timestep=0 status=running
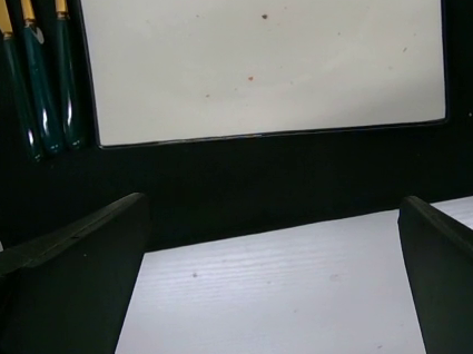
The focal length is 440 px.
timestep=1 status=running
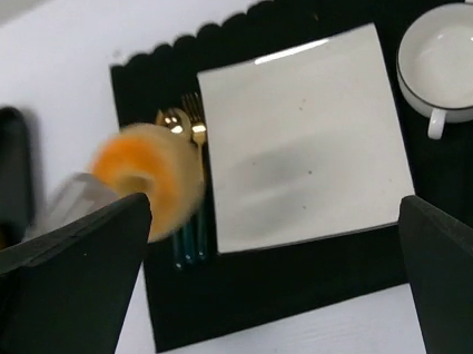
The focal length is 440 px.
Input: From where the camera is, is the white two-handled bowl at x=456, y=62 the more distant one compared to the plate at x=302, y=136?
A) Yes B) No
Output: B) No
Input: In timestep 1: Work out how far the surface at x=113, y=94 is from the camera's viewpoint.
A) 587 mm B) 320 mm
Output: A) 587 mm
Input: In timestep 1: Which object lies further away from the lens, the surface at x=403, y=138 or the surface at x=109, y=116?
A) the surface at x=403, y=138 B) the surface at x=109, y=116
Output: B) the surface at x=109, y=116
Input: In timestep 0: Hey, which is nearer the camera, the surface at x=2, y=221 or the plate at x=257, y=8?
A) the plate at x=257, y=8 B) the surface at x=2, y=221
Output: A) the plate at x=257, y=8
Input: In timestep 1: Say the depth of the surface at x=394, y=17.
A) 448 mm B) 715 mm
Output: A) 448 mm
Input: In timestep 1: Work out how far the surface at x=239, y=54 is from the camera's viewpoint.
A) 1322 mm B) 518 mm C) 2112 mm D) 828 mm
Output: B) 518 mm
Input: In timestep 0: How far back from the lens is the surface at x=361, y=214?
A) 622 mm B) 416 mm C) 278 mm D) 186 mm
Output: C) 278 mm
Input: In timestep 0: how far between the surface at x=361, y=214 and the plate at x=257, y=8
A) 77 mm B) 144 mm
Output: B) 144 mm
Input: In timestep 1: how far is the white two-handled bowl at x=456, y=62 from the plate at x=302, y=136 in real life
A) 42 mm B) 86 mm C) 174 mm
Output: C) 174 mm
